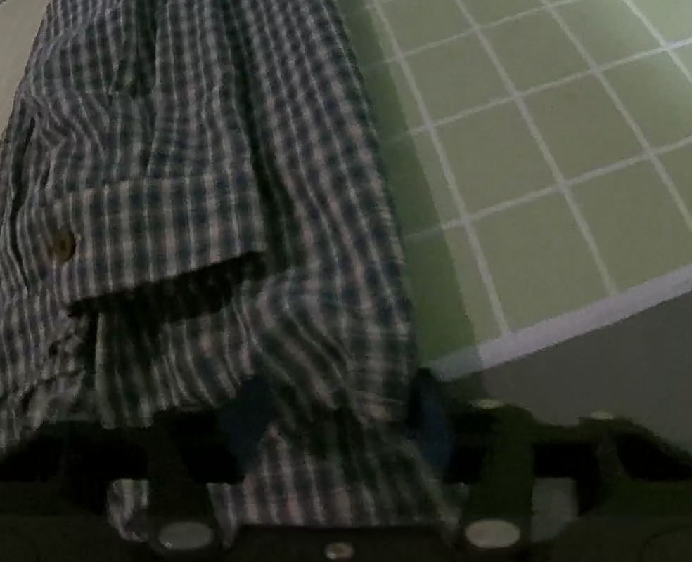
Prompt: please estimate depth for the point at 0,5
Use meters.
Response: I'd say 0.530 meters.

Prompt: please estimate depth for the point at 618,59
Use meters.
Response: I'd say 0.189 meters.

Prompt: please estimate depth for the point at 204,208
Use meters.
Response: I'd say 0.201 meters.

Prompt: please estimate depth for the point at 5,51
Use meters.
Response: I'd say 0.444 meters.

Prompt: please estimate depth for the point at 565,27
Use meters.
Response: I'd say 0.203 meters.

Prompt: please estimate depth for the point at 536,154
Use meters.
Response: I'd say 0.187 meters.

